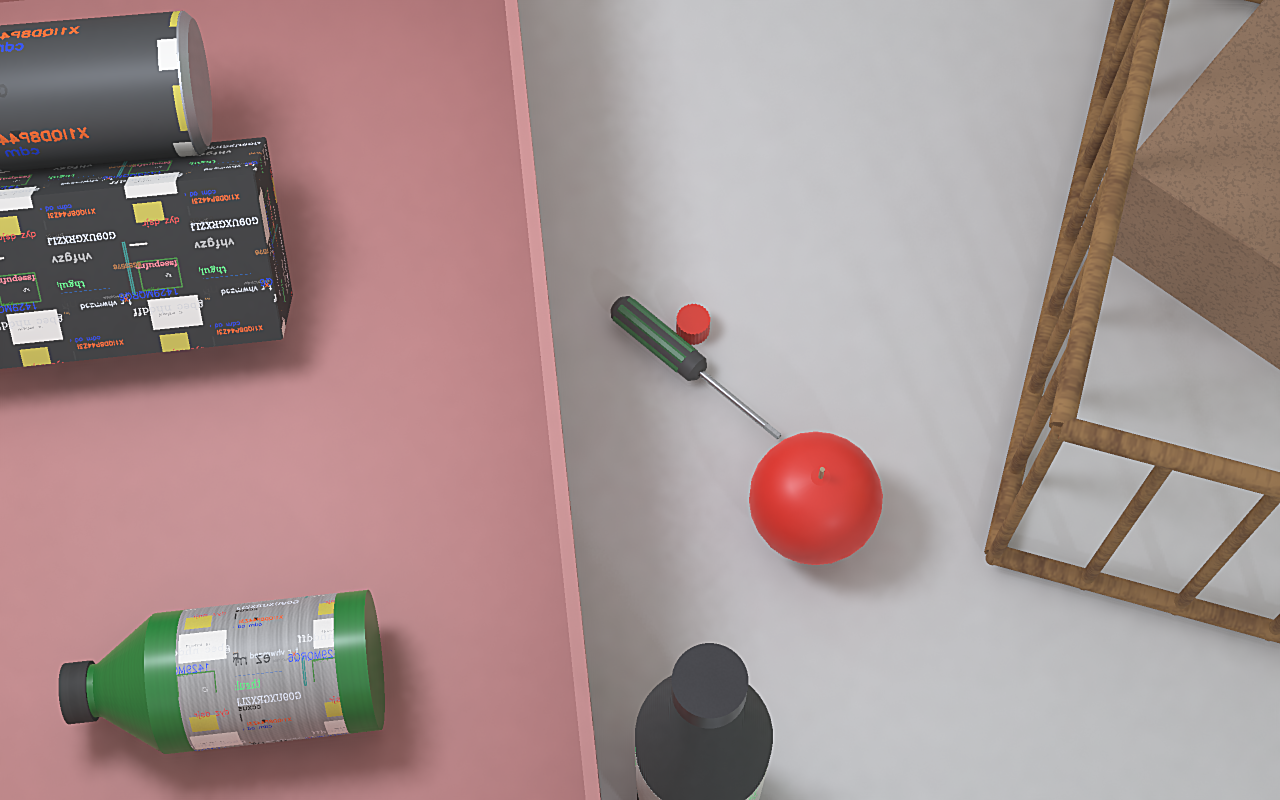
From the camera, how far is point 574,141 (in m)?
1.101

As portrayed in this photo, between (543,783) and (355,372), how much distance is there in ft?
0.817

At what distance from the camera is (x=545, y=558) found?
99.9cm

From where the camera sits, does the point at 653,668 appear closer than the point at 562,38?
Yes

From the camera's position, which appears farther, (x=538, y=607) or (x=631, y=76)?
(x=631, y=76)

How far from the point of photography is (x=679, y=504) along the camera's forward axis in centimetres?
101.4

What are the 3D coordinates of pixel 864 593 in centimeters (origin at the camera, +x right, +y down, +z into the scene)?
(11.7, 10.1, 99.4)

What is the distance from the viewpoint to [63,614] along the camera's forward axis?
989 mm

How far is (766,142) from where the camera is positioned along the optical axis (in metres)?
1.100

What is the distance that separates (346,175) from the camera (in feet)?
3.574

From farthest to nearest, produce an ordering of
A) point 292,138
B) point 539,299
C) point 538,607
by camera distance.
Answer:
point 292,138 → point 538,607 → point 539,299

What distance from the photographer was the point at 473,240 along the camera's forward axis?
42.23 inches

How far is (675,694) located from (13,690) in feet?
1.344

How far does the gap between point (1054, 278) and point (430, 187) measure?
35.4cm

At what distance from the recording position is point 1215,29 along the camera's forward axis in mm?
1128

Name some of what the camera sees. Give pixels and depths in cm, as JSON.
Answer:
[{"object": "bottle", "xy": [703, 731], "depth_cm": 75.7}]

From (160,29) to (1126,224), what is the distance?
52.0 centimetres

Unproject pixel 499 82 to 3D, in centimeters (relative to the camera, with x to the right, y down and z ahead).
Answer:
(-8.2, -18.5, 111.3)
